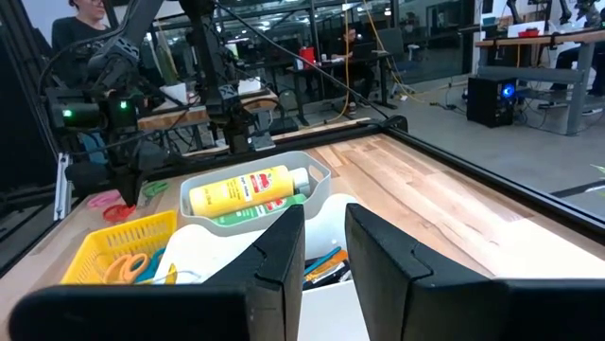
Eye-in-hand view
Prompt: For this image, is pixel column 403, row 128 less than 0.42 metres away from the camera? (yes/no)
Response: No.

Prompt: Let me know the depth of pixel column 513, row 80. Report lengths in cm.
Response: ~295.5 centimetres.

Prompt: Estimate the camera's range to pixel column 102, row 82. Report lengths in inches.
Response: ~19.1 inches.

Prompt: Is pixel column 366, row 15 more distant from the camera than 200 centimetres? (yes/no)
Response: Yes.

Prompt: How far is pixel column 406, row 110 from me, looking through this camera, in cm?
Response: ~421.0 centimetres.

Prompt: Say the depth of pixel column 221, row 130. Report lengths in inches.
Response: ~28.8 inches.

